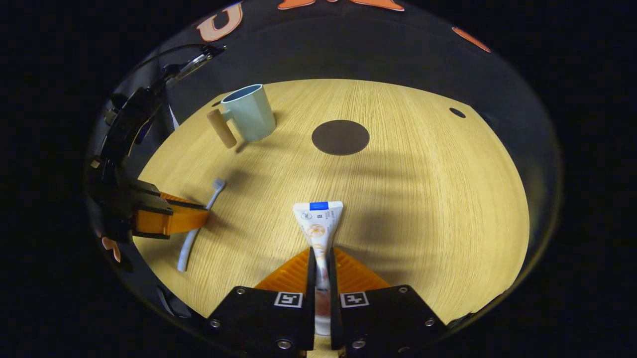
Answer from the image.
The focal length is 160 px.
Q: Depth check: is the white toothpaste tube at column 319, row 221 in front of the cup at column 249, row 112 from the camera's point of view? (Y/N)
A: Y
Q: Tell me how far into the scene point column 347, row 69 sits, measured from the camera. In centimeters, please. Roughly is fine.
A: Somewhere near 37 cm.
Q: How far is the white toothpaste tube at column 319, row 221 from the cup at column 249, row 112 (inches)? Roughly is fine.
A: It's about 8 in.
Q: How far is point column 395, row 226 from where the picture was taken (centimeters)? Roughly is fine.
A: Point column 395, row 226 sits about 15 cm away.
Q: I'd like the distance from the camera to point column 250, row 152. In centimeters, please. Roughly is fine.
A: Maybe 24 cm.
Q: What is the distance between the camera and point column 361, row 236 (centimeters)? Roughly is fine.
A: Looks like 15 cm.
